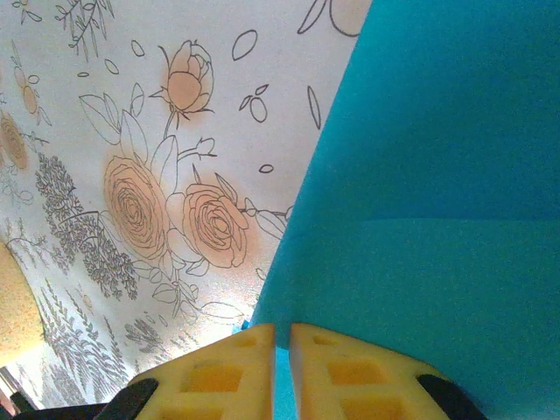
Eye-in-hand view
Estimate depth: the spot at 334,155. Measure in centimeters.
6.8 cm from the camera.
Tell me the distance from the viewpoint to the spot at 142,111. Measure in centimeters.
Roughly 10.3 cm from the viewpoint.
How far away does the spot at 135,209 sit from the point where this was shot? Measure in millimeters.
Roughly 122 mm from the viewpoint.
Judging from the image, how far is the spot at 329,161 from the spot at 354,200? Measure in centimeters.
0.9 cm
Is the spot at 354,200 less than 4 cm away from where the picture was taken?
No.
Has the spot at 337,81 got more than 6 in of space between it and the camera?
No.
